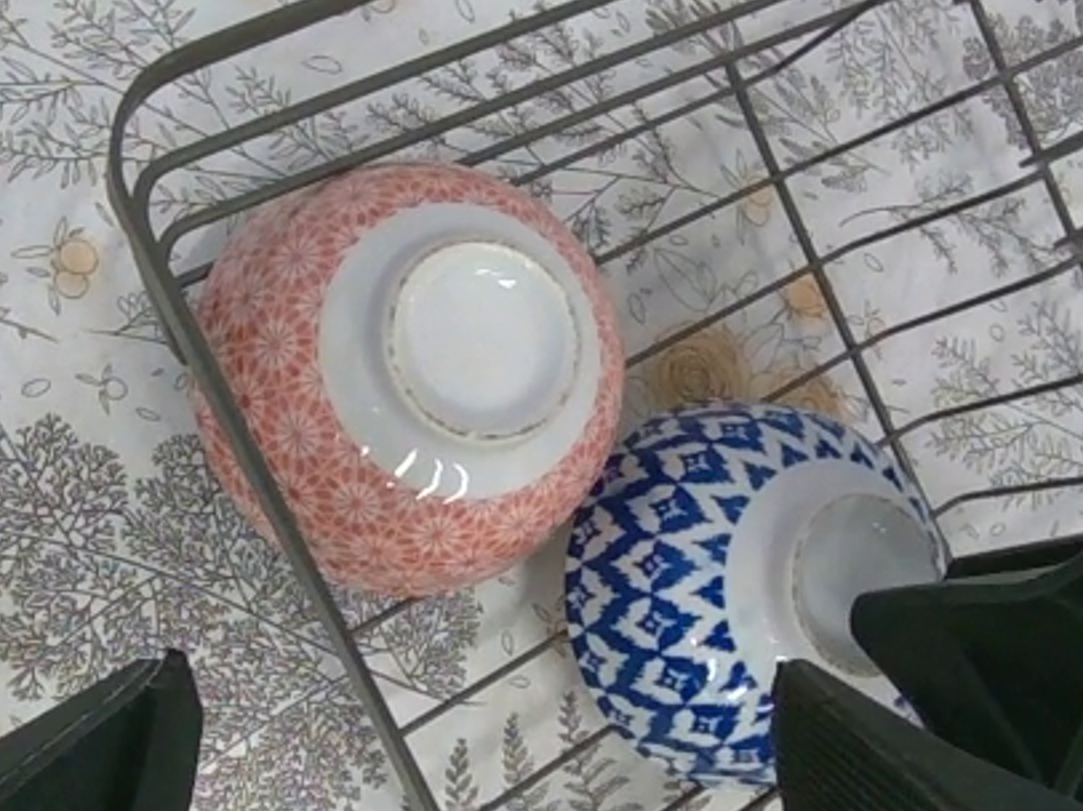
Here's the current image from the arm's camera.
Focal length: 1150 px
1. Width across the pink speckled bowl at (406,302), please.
9.2cm.
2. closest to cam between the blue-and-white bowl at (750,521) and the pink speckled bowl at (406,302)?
The pink speckled bowl.
